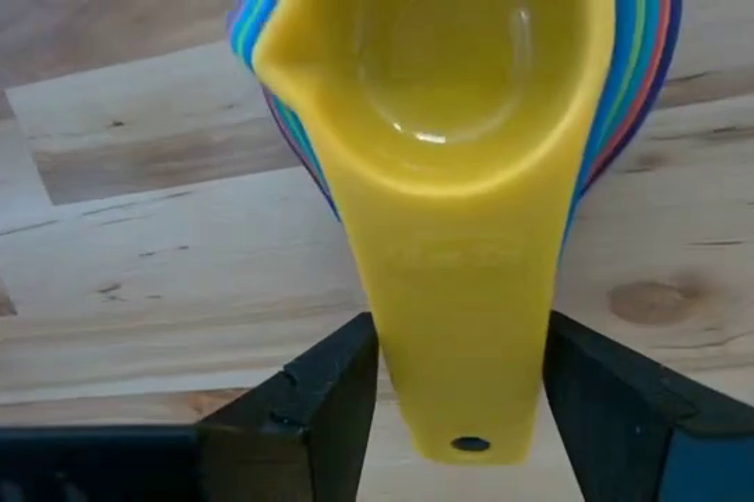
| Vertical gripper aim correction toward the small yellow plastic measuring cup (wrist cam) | up |
